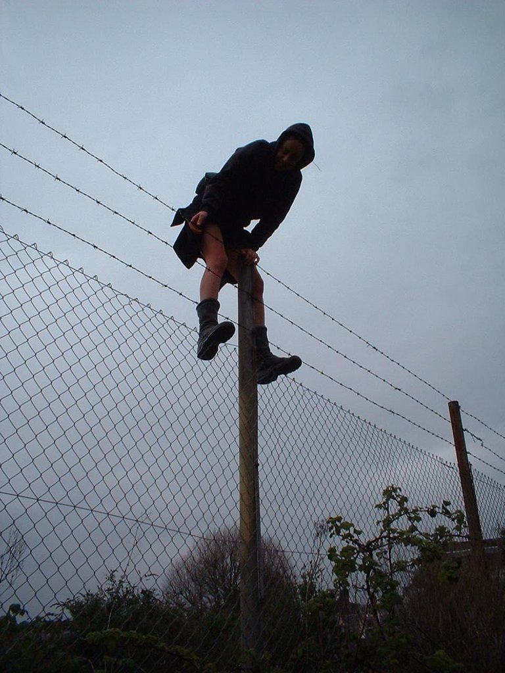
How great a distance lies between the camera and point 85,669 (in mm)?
2266

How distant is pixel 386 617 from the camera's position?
95.3 inches

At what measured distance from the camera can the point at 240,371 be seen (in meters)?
2.56

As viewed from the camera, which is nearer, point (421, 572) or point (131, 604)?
point (131, 604)

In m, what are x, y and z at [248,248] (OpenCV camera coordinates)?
(-0.02, -0.46, 3.06)

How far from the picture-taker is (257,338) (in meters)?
2.76

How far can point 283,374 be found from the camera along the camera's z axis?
9.05ft

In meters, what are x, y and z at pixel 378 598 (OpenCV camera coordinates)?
(0.51, 1.07, 2.43)

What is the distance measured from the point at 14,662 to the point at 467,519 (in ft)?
8.88

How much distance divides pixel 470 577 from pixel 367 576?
1241 millimetres

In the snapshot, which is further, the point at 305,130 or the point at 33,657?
the point at 305,130

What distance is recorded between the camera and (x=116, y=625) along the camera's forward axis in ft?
8.02

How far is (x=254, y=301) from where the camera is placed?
289cm

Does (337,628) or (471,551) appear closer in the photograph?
(337,628)

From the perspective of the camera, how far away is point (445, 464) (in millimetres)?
3699

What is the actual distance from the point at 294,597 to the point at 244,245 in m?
1.69

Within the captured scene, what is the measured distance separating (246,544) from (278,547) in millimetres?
227

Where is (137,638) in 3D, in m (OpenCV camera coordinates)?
(-0.35, 0.90, 1.78)

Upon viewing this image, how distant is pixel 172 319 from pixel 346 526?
1080 mm

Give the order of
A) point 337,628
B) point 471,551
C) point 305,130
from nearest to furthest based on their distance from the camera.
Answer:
point 337,628
point 305,130
point 471,551

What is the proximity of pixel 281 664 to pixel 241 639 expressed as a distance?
32 centimetres

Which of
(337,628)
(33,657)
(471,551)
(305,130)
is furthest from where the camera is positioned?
(471,551)

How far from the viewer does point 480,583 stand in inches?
123
